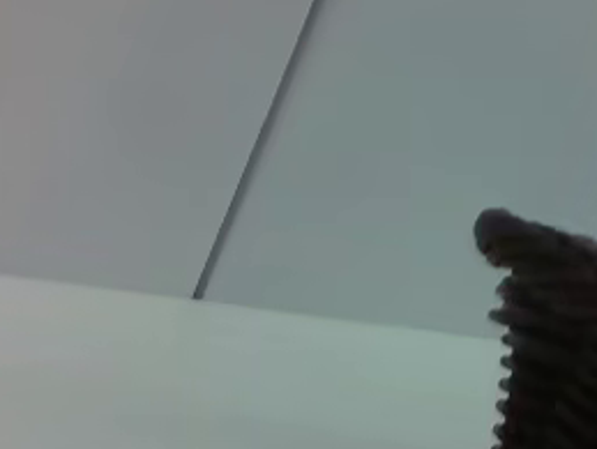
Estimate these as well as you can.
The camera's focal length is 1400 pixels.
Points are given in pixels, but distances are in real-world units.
Q1. From pixel [510, 180], how far is pixel [102, 438]? Round it.
A1. In the real scene, pixel [510, 180] and pixel [102, 438] are separated by 0.22 metres, point to point.

Q2. If I drew a straight line from pixel [314, 5] to pixel [134, 12], how long would it be? Round it.
A2. In the real scene, pixel [314, 5] and pixel [134, 12] are separated by 0.06 metres, point to point.

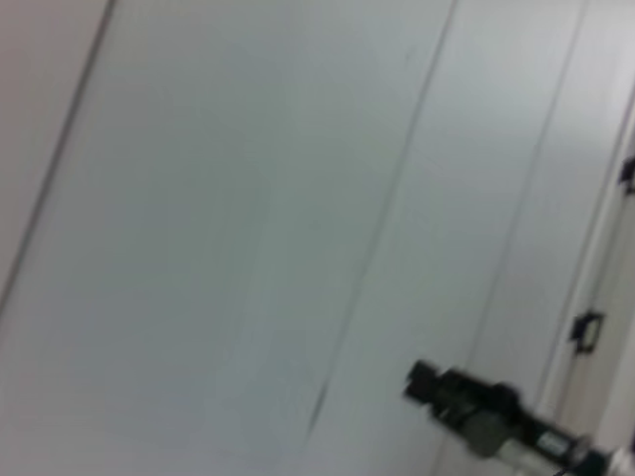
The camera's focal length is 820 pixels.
Q3. From pixel [441, 191], how far is pixel [113, 61]? Round it.
A3. In the real scene, pixel [441, 191] and pixel [113, 61] are separated by 0.40 metres, point to point.

Q4. If I drew a straight line from pixel [477, 8] to pixel [116, 424], how long would it be? Round it.
A4. In the real scene, pixel [477, 8] and pixel [116, 424] are separated by 0.46 metres, point to point.

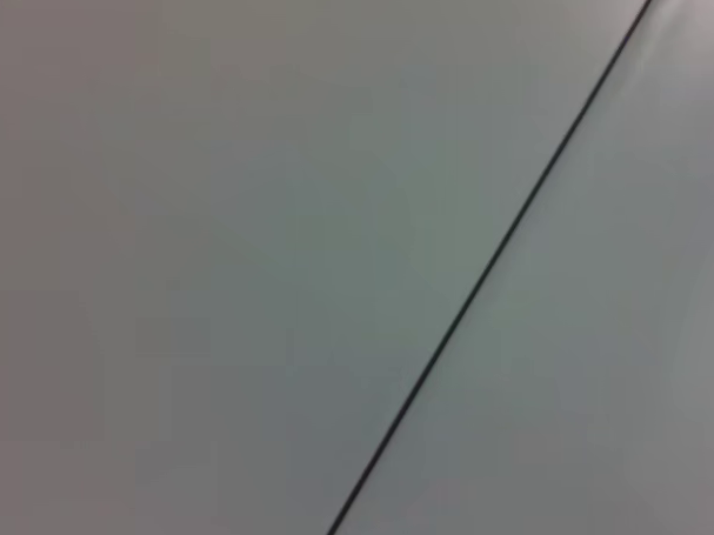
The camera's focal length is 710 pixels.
Q5. From pixel [1, 489], how far is pixel [305, 328]? Round it.
A5. In the real scene, pixel [1, 489] and pixel [305, 328] are separated by 0.18 metres, point to point.

Q6. If I drew a straight line from pixel [173, 258] to pixel [74, 416], how long would it be? Round it.
A6. In the real scene, pixel [173, 258] and pixel [74, 416] are separated by 0.10 metres, point to point.

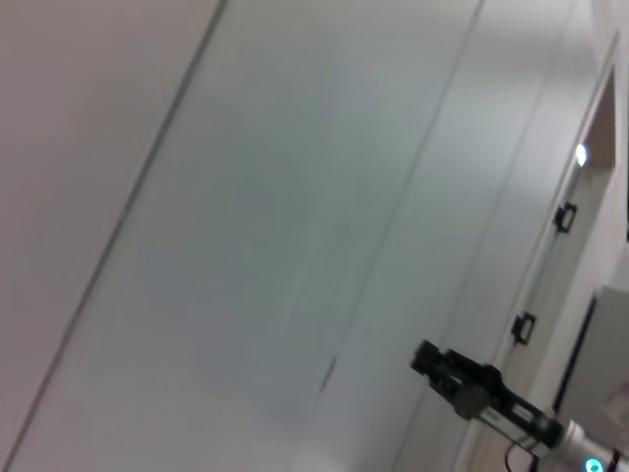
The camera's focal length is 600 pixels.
Q7. From pixel [314, 304], how far is pixel [384, 242]? Round it.
A7. In the real scene, pixel [314, 304] and pixel [384, 242] are separated by 0.12 metres, point to point.

Q8. If I drew a straight line from pixel [546, 181] to pixel [281, 16], how long would it be? Round it.
A8. In the real scene, pixel [546, 181] and pixel [281, 16] are separated by 0.76 metres, point to point.

